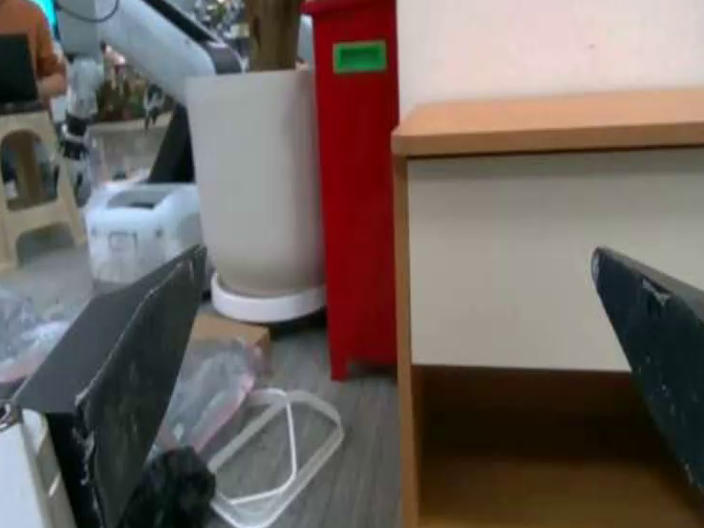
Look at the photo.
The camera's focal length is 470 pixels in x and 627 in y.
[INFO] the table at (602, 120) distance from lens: 0.366 meters
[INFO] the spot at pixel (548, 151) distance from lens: 0.366 meters
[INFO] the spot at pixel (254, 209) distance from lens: 1.030 meters
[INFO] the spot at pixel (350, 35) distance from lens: 0.824 meters
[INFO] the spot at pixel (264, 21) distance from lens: 1.047 meters
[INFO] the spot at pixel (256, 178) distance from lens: 1.010 meters
